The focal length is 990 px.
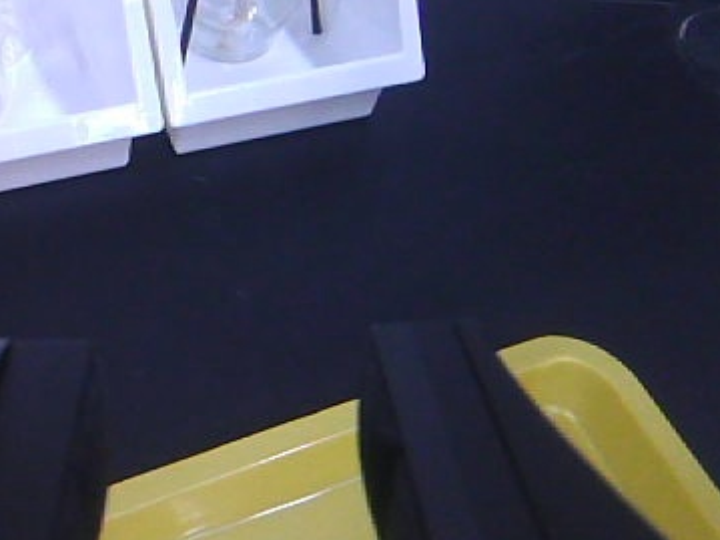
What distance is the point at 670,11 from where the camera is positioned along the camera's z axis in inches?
28.98

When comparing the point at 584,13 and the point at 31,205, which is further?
the point at 584,13

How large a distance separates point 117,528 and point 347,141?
27.9 centimetres

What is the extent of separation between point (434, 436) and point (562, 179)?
0.54m

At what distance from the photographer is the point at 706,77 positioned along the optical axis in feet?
2.30

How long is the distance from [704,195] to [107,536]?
0.41 meters

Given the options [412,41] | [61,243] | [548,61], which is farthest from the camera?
[548,61]

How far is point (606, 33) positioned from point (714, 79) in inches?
3.00

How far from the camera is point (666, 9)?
0.74 meters

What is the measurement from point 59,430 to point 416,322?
447 mm

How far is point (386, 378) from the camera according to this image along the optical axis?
11.3 cm

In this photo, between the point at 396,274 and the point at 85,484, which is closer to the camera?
the point at 85,484

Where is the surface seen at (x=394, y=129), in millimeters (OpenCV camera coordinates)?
(22, -88, 620)

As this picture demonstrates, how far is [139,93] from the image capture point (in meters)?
0.50

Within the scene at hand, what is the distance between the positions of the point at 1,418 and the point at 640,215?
0.56 meters

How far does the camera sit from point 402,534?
0.324ft

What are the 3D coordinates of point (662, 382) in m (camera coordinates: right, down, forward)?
(0.154, 0.056, 0.550)

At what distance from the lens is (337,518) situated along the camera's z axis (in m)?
0.47

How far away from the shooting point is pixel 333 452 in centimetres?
46.4

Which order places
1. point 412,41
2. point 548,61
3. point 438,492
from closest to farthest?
1. point 438,492
2. point 412,41
3. point 548,61

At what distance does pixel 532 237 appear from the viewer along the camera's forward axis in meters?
0.59

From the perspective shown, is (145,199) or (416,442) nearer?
(416,442)

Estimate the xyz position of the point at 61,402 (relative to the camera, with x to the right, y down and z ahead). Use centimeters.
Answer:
(-3.1, 1.4, 10.2)
